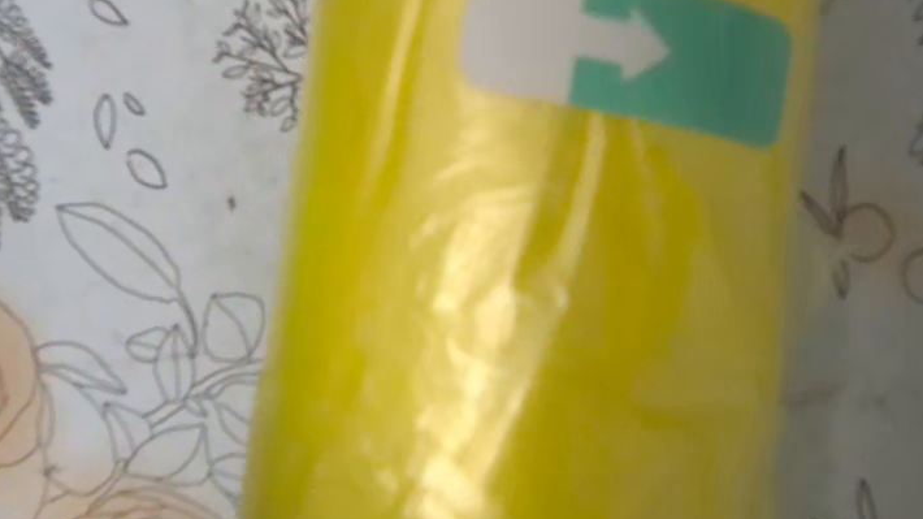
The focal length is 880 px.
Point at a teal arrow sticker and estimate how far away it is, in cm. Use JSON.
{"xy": [633, 51], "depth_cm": 6.7}
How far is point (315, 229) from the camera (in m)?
0.076
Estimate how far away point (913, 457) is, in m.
0.111
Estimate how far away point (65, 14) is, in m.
0.123
